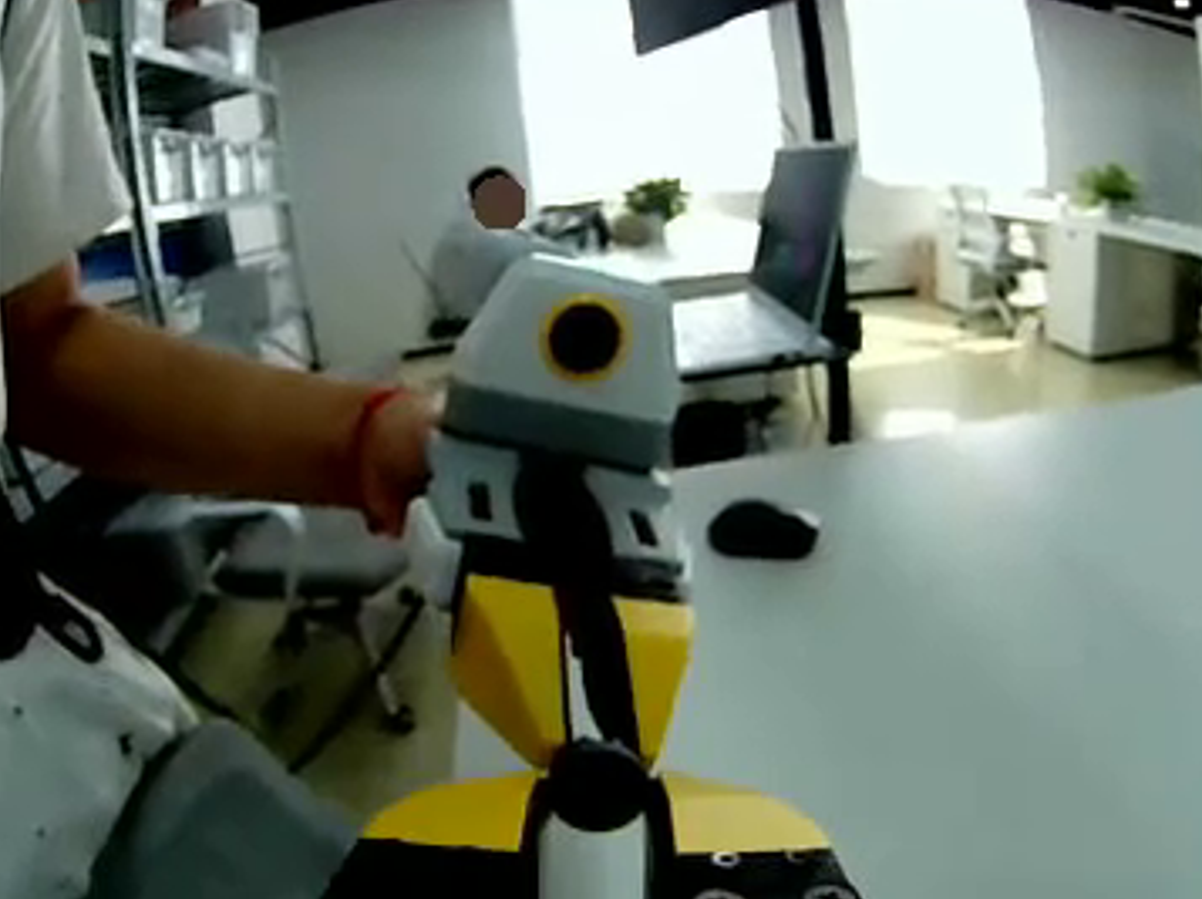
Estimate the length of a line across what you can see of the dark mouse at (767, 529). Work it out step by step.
Real size ≈ 9.6 cm
Endpoints: (708, 525), (816, 533)
Size in the image = √((816 - 708)² + (533 - 525)²) = 108 px
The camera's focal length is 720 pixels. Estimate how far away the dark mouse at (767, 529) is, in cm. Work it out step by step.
Depth = focal length × real size / size in the image = 720 × 9.6 / 108 = 64.0 cm
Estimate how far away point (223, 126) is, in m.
2.725
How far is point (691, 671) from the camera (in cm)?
48.2
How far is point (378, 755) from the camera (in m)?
1.414
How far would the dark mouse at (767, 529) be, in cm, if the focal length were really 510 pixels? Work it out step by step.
Depth = focal length × real size / size in the image = 510 × 9.6 / 108 = 45.3 cm
